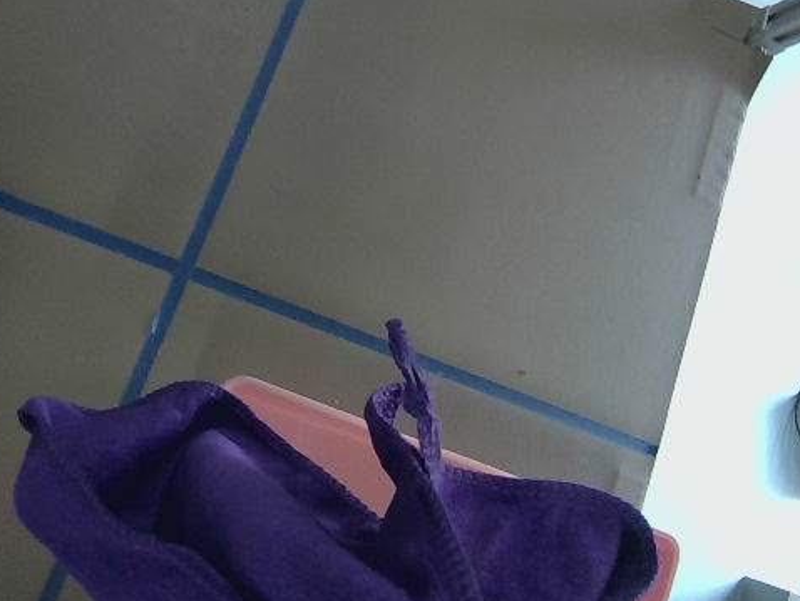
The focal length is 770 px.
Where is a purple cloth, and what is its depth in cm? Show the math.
Pixel: (205, 533)
Edge pixels: (17, 504), (628, 504)
Size in pixels = 628 − 17 = 611 px
Actual size ≈ 19.7 cm
Depth = focal length × actual size / size in pixels = 770 × 19.7 / 611 = 24.8 cm
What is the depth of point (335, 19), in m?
0.55
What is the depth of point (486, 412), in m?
0.57
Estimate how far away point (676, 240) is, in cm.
65.4
